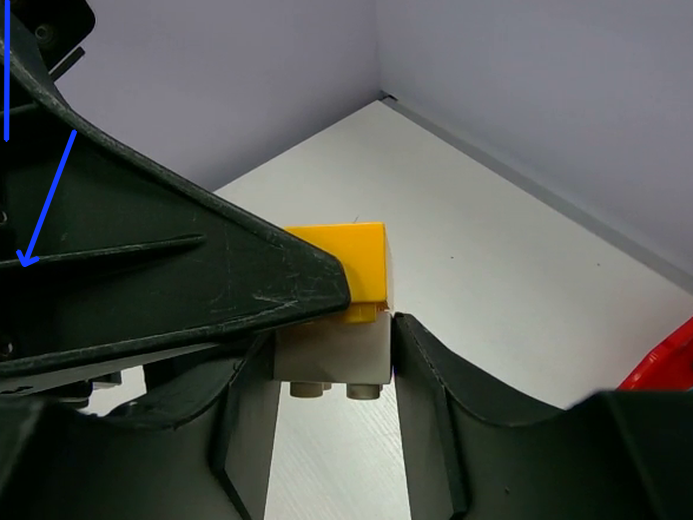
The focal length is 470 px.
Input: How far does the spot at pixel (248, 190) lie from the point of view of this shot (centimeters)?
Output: 66.8
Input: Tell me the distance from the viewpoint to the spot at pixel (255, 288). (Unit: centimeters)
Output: 10.5
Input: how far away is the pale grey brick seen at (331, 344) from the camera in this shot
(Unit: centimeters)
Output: 12.2
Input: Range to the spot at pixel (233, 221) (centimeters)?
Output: 10.7
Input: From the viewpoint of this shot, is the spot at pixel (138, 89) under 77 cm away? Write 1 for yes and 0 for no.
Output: 1
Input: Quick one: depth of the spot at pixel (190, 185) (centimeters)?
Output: 10.8
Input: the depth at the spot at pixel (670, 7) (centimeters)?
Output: 39.3
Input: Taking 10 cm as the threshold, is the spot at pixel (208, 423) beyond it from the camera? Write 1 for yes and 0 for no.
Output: 0
